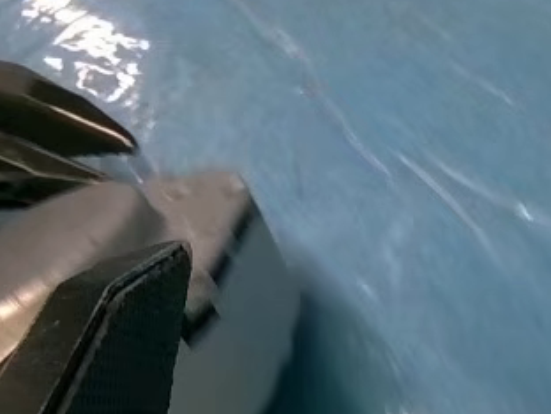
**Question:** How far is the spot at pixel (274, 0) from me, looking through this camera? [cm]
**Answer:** Its depth is about 28.4 centimetres.

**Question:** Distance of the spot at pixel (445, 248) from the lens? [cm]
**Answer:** 16.6 centimetres, roughly.

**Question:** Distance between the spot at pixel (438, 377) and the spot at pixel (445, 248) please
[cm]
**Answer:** That's roughly 3.5 centimetres.

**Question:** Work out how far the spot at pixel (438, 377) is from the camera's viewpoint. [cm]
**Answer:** Maybe 14.3 centimetres.

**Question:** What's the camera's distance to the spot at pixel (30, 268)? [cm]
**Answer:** I'd say 12.4 centimetres.

